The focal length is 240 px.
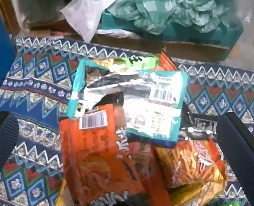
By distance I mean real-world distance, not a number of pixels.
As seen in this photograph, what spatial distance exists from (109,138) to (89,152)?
29 mm

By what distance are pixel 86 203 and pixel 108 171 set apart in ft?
0.139

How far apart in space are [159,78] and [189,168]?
125mm

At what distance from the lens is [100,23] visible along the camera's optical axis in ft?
1.696

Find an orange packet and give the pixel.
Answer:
(105, 168)

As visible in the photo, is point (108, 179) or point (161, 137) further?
point (161, 137)

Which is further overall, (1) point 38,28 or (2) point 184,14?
(1) point 38,28

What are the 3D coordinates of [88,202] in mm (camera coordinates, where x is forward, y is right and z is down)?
(235, -39, 106)

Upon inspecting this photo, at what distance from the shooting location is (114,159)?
263mm

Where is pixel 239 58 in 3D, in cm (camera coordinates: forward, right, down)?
(95.9, 50.1, -17.6)

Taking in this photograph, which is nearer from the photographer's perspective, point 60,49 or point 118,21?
point 60,49

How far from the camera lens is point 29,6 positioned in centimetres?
74.1

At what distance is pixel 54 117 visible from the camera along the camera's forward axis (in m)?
0.362

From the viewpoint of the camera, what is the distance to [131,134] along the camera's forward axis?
30.9 centimetres

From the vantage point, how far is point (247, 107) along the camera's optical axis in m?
0.392

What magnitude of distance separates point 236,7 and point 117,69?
308mm

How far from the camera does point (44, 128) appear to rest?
35.0cm

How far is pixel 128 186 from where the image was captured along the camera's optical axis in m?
0.243
